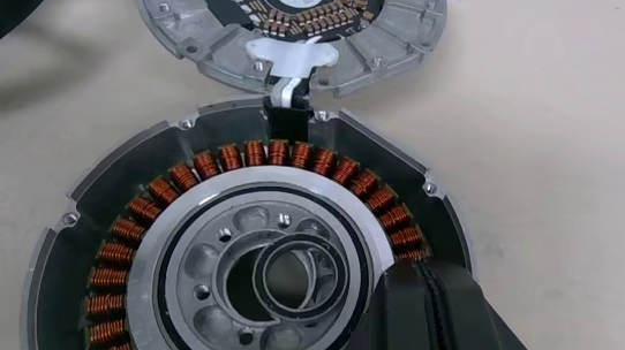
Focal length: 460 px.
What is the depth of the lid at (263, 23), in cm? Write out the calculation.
True size: about 8.7 cm
Opposite edges: (147, 23), (444, 23)
Size in pixels = 444 - 147 = 297 px
Distance from the camera = focal length * true size / size in pixels = 460 * 8.7 / 297 = 13.5 cm
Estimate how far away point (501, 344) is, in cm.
6.5
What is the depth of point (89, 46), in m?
0.15
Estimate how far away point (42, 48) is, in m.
0.14
